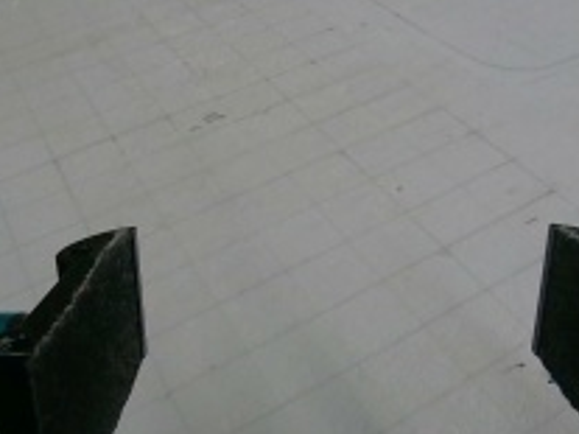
depth of the point at (68, 208)
Use millimetres. 218 mm.
Please tell me whether the point at (309, 267) or the point at (409, 407) is farther from the camera. The point at (309, 267).
Tell me how far into the scene the point at (493, 15) sits, measured from the camera. Use millimetres. 296 mm.
The point at (390, 301) vs the point at (88, 21): is the first one nearer the camera? Yes.
What distance separates the point at (158, 359) from the camera? Use millimetres. 172 mm.
What's the 3D distance the point at (309, 267) to the point at (158, 359)? Use millimetres. 54 mm.
